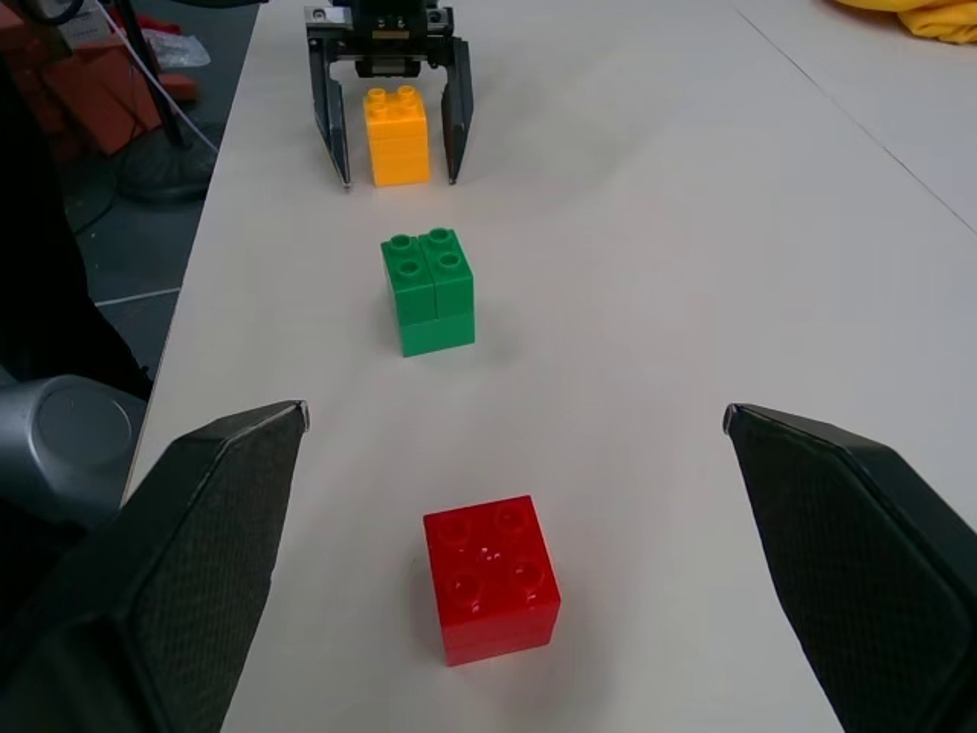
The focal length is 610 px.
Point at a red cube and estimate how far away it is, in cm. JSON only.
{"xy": [496, 591], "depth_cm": 15.0}
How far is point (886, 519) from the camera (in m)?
0.064
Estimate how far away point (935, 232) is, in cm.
30.6
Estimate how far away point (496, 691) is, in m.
0.167
